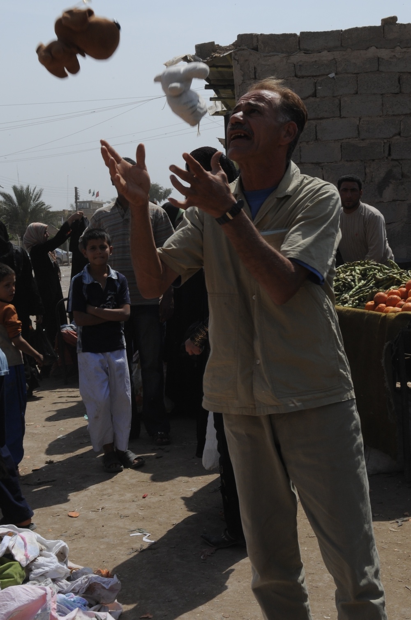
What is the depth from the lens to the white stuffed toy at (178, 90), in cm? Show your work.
Edge pixels: (192, 62), (193, 126)
True size across the view ≈ 28.5 cm
Apparent size = sqrt((193 - 192)^2 + (126 - 62)^2) = 64 px
Focal length ≈ 650 px
Depth = focal length * true size / apparent size = 650 * 28.5 / 64 = 289.5 cm
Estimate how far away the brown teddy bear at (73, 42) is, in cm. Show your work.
Edge pixels: (99, 16), (57, 77)
True size across the view ≈ 26.9 cm
Apparent size = sqrt((99 - 57)^2 + (77 - 16)^2) = 74 px
Depth = focal length * true size / apparent size = 650 * 26.9 / 74 = 236.3 cm
